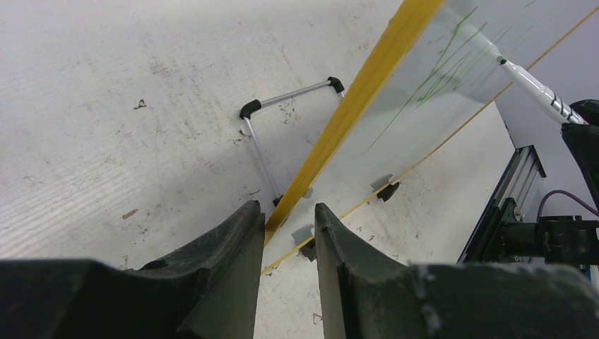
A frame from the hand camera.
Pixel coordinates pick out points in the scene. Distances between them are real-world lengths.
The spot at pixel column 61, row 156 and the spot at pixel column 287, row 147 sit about 0.199 m from each other.
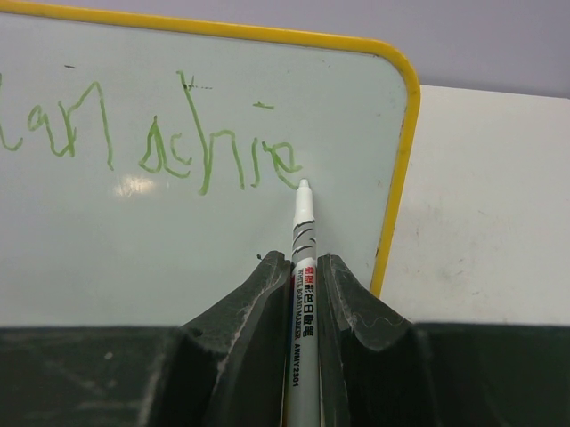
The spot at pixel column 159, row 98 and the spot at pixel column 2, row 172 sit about 0.117 m from each other.
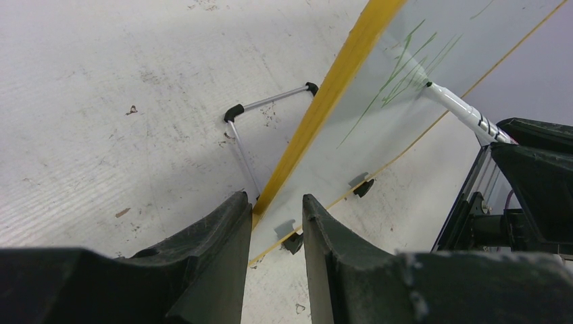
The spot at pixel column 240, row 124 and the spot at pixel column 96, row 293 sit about 0.299 m from each other.
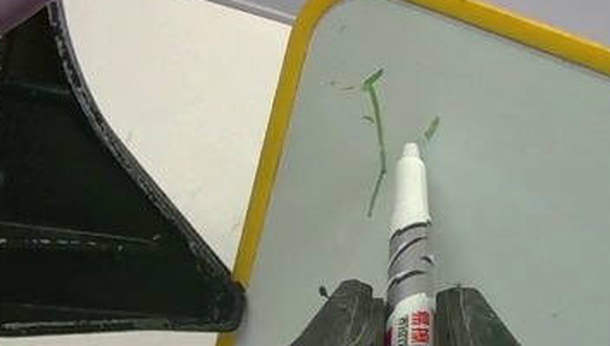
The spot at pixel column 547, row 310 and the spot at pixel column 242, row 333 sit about 0.099 m from each other.
